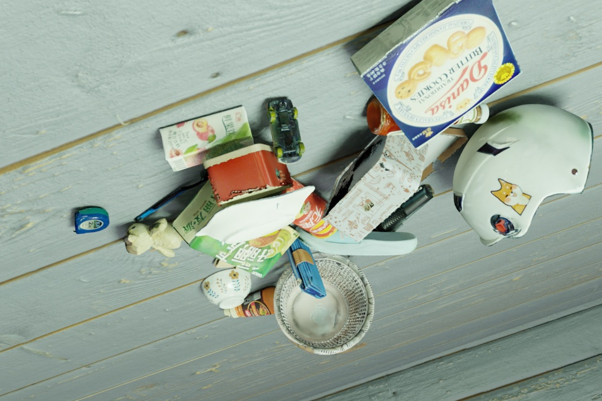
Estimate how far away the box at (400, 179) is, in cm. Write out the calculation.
Opposite edges: (454, 128), (346, 236)
Physical size parallel to the image plane ≈ 26.3 cm
Size in pixels = √((454 − 346)² + (236 − 128)²) = 153 px
Focal length ≈ 580 px
Depth = focal length × physical size ÷ size in pixels = 580 × 26.3 ÷ 153 = 99.7 cm
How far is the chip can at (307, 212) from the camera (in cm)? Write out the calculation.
Opposite edges: (293, 178), (332, 235)
Physical size parallel to the image plane ≈ 12.3 cm
Size in pixels = √((332 − 293)² + (235 − 178)²) = 69 px
Depth = focal length × physical size ÷ size in pixels = 580 × 12.3 ÷ 69 = 103.4 cm
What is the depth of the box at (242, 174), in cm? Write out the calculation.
Opposite edges: (212, 191), (286, 165)
Physical size parallel to the image plane ≈ 11.4 cm
Size in pixels = √((286 − 212)² + (191 − 165)²) = 78 px
Depth = focal length × physical size ÷ size in pixels = 580 × 11.4 ÷ 78 = 84.8 cm
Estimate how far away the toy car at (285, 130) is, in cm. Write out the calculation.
Opposite edges: (278, 97), (291, 163)
Physical size parallel to the image plane ≈ 9.4 cm
Size in pixels = √((291 − 278)² + (163 − 97)²) = 67 px
Depth = focal length × physical size ÷ size in pixels = 580 × 9.4 ÷ 67 = 81.4 cm
